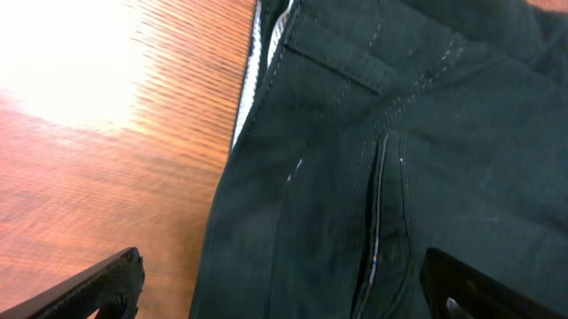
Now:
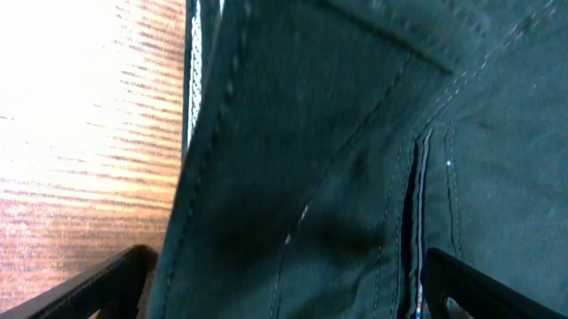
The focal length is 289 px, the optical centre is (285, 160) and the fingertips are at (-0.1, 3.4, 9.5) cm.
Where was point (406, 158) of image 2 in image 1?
[370, 150]
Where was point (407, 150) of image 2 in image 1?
[370, 145]
